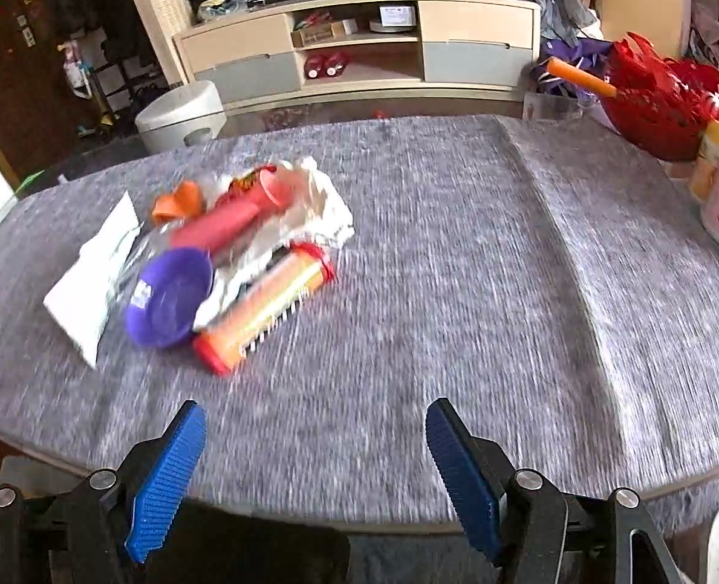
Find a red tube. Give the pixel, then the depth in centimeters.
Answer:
(222, 227), 24.1 centimeters

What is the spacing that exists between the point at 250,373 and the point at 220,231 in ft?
0.33

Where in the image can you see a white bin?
(184, 113)

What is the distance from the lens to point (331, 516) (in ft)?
0.49

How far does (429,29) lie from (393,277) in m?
1.35

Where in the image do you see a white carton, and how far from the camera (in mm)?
(96,277), 207 mm

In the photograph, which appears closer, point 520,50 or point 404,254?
point 404,254

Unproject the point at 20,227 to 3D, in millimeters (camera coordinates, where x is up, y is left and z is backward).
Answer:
(113, 516, -389)

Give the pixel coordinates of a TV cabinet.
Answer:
(355, 48)

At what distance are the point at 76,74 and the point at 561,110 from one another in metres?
2.29

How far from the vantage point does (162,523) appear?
0.07m

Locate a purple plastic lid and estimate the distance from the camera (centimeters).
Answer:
[169, 297], 23.8 centimeters

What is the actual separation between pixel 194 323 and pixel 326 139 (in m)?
0.27

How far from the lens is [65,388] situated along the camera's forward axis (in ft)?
0.67

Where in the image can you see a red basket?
(664, 97)

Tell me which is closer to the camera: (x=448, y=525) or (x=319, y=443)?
(x=448, y=525)

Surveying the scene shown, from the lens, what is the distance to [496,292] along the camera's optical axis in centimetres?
22.8

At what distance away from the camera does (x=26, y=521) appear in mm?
44

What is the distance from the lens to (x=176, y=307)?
23.4 centimetres

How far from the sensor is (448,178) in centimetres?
31.3

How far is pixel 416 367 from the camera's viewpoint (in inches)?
7.85

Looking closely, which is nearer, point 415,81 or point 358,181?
point 358,181

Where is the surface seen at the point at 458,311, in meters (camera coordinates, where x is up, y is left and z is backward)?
(-0.011, -0.061, -0.222)
